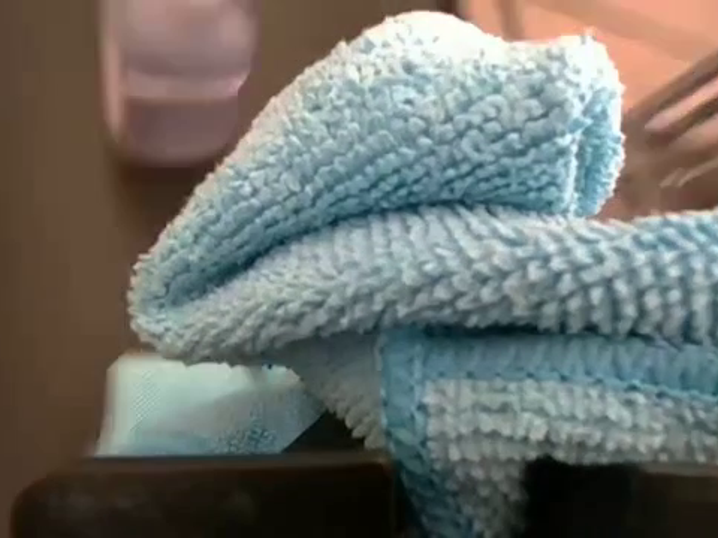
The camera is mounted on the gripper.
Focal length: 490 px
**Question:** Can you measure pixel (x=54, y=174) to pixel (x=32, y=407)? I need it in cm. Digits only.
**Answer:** 17.4

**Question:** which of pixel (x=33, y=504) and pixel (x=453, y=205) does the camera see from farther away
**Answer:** pixel (x=453, y=205)

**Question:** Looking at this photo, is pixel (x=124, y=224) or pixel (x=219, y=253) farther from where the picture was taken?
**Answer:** pixel (x=124, y=224)

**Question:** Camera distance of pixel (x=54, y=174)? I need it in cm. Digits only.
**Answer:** 38.2

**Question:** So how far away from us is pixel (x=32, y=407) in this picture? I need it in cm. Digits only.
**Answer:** 32.9

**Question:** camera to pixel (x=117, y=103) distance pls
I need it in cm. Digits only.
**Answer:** 32.1

